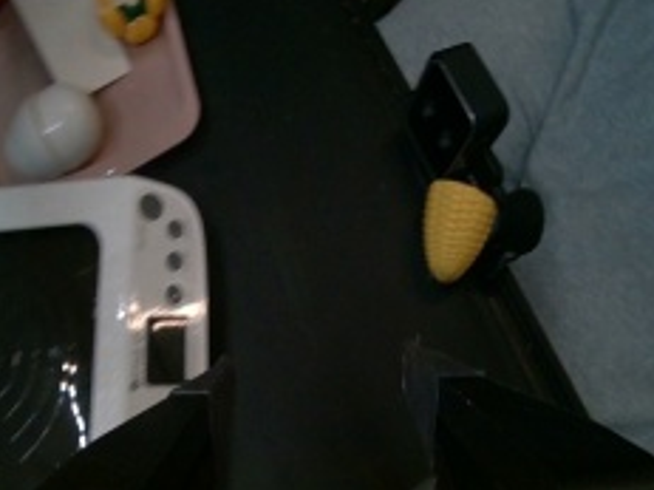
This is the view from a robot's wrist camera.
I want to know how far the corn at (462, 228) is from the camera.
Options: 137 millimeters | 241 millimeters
241 millimeters
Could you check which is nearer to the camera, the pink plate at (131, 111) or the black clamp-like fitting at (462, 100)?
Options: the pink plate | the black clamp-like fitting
the black clamp-like fitting
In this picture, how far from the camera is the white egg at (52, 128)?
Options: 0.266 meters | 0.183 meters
0.266 meters
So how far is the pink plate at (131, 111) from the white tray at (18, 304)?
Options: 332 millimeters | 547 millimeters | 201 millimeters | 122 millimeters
122 millimeters
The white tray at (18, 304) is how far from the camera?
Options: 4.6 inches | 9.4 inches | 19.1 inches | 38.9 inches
9.4 inches
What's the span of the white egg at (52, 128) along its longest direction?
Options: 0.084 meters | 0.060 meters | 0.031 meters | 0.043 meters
0.060 meters
